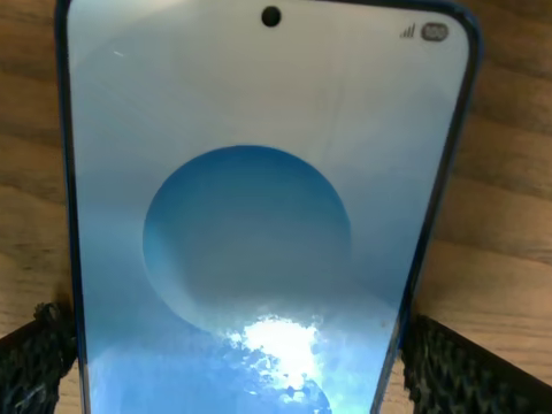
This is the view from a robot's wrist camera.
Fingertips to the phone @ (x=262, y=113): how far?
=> Close to 2.3in.
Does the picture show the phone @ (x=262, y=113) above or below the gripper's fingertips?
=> In the picture, the phone @ (x=262, y=113) is above the gripper's fingertips.
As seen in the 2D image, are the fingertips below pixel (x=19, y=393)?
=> No.
